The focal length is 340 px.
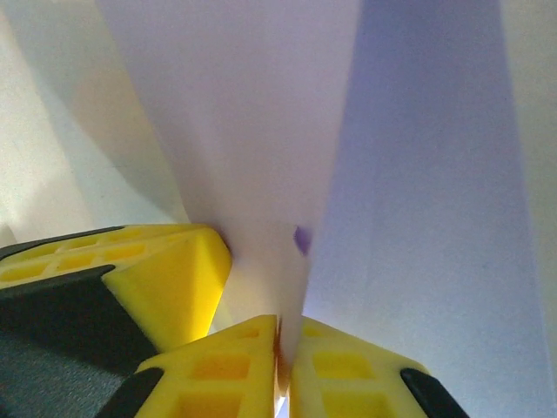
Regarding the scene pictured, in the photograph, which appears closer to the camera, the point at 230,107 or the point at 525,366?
the point at 525,366

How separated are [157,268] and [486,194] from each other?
7.4cm

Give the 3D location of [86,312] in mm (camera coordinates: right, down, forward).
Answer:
(-43, 23, 77)

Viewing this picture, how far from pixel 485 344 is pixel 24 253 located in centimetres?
12.7

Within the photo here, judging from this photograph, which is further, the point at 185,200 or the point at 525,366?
the point at 185,200

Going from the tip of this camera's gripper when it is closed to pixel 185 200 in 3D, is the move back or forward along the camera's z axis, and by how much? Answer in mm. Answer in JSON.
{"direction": "forward", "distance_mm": 26}

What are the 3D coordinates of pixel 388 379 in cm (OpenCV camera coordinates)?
(2.0, 3.1, 6.1)

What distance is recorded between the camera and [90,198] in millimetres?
189

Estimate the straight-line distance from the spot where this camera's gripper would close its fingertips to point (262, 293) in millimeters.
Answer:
20

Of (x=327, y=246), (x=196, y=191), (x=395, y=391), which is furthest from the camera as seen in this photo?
(x=196, y=191)

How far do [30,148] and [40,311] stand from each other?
0.686 ft

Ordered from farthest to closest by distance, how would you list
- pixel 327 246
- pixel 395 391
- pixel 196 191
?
pixel 196 191
pixel 327 246
pixel 395 391

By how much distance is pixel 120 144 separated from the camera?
136mm

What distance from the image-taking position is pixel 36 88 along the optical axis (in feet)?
0.576

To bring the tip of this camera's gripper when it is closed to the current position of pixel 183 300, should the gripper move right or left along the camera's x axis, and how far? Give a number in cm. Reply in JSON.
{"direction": "left", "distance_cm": 2.7}

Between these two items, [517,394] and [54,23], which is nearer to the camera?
[517,394]

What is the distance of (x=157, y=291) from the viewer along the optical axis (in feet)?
0.282

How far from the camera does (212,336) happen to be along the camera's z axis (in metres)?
0.077

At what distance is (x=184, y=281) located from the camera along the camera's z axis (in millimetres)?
94

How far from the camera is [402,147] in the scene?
0.061 m

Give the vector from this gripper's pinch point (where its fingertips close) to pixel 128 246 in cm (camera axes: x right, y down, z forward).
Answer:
(-4.4, -2.3, 0.4)

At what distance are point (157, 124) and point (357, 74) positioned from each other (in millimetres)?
74

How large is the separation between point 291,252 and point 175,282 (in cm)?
3.2

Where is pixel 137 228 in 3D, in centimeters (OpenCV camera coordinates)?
(-4.8, 0.7, 11.7)

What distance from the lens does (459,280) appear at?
2.54 inches

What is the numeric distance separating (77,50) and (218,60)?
0.080m

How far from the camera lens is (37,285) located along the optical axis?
0.249 feet
